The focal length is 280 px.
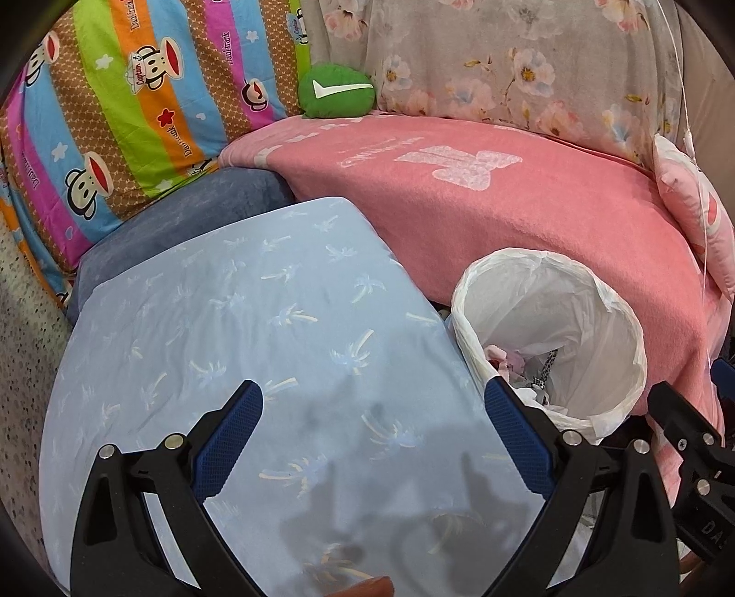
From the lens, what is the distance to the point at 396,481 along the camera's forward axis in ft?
0.60

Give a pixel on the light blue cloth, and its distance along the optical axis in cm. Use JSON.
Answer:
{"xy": [257, 322], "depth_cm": 31.0}

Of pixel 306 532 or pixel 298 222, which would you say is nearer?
pixel 306 532

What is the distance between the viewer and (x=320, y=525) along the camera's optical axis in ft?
0.52

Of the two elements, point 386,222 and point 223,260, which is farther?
point 386,222

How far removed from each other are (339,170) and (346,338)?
0.42 meters

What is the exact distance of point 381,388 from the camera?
9.53 inches

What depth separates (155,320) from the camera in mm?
326

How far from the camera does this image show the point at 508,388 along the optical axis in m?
0.10

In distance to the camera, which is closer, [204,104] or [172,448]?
[172,448]

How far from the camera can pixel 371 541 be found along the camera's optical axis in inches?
5.85

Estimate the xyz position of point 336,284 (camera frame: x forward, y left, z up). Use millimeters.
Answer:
(347, 46, 19)

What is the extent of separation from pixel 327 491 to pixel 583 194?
0.62 m

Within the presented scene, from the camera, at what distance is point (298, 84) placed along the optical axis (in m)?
0.99

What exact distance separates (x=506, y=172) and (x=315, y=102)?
986 mm

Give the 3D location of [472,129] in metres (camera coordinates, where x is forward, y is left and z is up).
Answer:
(0.755, -0.321, 0.555)

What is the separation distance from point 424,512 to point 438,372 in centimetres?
12.5

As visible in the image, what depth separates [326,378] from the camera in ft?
0.83
